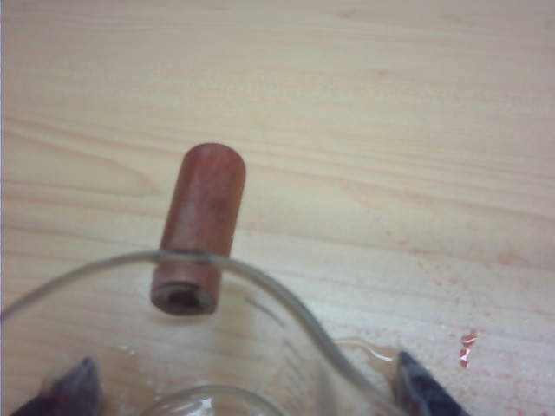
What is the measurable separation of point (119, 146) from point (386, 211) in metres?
0.121

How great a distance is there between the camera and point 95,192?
0.158 metres

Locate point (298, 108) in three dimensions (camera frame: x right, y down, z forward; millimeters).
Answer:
(8, -48, 193)

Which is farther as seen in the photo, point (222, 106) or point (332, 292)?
point (222, 106)

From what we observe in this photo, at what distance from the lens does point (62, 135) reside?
18.6cm

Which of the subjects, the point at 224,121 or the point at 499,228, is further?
the point at 224,121

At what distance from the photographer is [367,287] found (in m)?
0.123

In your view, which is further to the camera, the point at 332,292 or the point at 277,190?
the point at 277,190

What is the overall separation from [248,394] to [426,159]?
0.114 meters

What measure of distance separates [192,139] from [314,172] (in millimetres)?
60

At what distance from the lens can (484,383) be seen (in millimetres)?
103

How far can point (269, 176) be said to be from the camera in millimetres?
161

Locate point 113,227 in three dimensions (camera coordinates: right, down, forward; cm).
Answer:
(-6.2, 0.8, 14.5)

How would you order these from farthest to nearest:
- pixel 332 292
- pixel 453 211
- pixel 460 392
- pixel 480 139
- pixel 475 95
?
pixel 475 95, pixel 480 139, pixel 453 211, pixel 332 292, pixel 460 392

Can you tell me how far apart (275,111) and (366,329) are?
118mm

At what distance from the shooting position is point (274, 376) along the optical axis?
0.110 m

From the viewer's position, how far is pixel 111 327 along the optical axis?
122 mm

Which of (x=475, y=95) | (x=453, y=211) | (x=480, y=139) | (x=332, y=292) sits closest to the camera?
(x=332, y=292)

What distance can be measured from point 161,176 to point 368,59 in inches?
5.37

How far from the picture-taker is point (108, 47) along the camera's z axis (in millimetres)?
250

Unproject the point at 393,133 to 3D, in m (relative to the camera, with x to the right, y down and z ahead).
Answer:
(0.050, -0.033, 0.177)

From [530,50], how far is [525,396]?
201mm

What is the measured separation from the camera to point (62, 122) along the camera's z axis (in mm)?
194
